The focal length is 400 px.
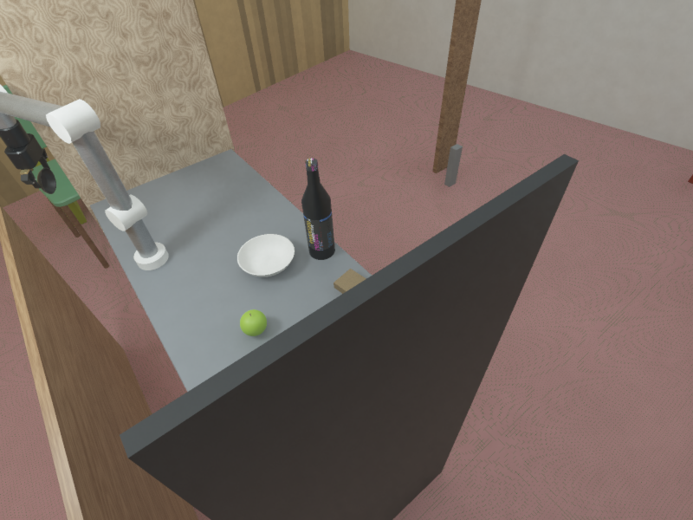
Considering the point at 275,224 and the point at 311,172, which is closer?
the point at 311,172

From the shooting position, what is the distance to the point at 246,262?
112.9 centimetres

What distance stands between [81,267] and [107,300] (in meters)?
0.337

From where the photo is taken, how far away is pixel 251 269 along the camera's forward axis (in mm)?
1117

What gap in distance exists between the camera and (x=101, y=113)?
1234mm

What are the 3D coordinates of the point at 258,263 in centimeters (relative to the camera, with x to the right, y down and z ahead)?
(-25.0, 0.9, 114.3)

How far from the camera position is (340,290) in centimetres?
106.0

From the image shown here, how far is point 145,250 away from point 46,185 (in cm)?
45.5

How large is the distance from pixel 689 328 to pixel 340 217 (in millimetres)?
1772

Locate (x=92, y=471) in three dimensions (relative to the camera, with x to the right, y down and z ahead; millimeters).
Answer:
(-488, 407, 771)

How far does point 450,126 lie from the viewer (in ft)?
8.086

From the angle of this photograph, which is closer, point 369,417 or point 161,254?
point 369,417

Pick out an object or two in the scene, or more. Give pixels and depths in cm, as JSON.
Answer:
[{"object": "bowl", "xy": [266, 255], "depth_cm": 116.3}, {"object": "bottle", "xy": [317, 215], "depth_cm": 102.5}]

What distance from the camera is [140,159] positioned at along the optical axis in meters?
1.384

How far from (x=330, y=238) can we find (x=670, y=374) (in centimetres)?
156.8

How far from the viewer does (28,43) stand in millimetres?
1043

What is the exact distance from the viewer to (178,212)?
1.319 metres

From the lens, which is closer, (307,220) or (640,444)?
(307,220)
